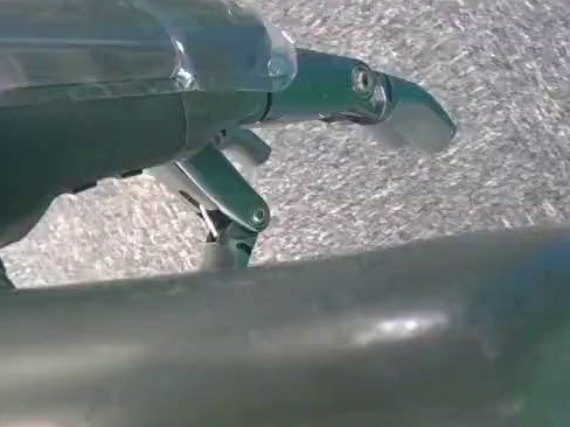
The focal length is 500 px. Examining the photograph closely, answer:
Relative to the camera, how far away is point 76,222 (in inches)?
31.96

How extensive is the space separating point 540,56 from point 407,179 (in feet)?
0.61

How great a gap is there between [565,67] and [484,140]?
0.10 metres

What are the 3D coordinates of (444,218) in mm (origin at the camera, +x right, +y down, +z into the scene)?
(180, 6, 550)

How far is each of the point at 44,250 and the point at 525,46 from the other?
0.76 metres

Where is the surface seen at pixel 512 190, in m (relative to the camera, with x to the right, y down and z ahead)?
(0.242, -0.025, 0.511)

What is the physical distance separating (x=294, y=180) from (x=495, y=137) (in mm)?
246

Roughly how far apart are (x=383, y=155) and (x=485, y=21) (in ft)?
0.58

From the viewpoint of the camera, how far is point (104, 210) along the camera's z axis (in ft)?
2.57

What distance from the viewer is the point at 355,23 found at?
22.60 inches

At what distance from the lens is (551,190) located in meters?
0.49

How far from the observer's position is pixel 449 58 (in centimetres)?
52.8

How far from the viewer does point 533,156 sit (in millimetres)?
497

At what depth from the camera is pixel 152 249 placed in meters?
0.75

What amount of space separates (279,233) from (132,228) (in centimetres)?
24.1

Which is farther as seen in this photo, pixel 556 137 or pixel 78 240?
pixel 78 240

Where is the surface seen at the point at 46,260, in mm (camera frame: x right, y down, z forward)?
(-383, 78, 855)

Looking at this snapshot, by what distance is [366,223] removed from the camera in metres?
0.59

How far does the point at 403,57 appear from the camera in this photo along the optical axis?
552 millimetres
